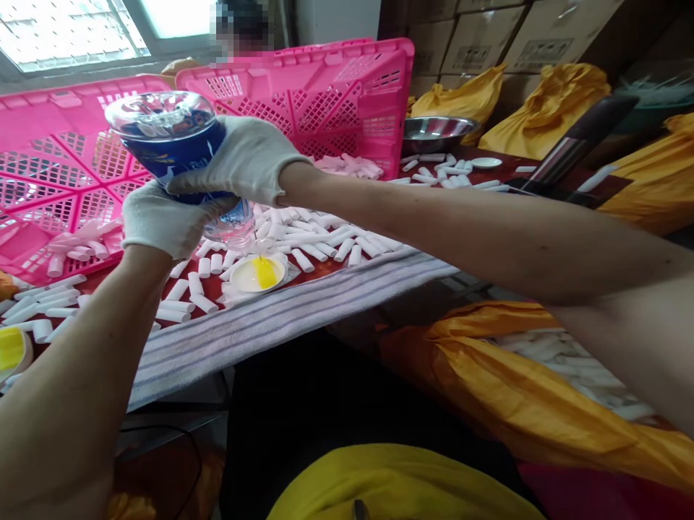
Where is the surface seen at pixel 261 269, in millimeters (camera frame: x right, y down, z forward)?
(-152, 22, 379)

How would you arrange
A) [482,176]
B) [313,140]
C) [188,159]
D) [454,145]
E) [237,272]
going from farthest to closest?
[454,145] → [482,176] → [313,140] → [237,272] → [188,159]

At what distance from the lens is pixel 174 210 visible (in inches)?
7.03

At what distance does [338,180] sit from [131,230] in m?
0.182

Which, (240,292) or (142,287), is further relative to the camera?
(240,292)

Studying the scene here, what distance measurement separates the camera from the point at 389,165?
68.7 centimetres

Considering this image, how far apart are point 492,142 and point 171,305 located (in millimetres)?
1663

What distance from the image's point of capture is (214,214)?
0.672 feet

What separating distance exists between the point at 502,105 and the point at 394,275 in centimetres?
159.2

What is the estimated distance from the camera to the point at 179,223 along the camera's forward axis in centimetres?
17.5

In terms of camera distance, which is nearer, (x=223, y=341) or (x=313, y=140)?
(x=223, y=341)

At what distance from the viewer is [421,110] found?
4.663 ft

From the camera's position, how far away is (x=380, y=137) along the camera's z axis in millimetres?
654

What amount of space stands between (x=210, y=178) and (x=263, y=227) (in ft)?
1.045

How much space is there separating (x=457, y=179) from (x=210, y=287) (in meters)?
0.712

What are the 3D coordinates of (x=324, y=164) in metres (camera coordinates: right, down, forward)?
(-0.073, -0.395, 0.709)

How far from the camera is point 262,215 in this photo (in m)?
0.508

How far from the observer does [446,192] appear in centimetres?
16.8

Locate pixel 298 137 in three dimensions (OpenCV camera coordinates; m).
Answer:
(-0.147, -0.482, 0.662)

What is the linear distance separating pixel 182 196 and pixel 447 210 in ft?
0.738

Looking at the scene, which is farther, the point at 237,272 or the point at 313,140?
the point at 313,140

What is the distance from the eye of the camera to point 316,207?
0.580 feet

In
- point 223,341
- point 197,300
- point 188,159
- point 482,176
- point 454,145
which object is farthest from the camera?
point 454,145
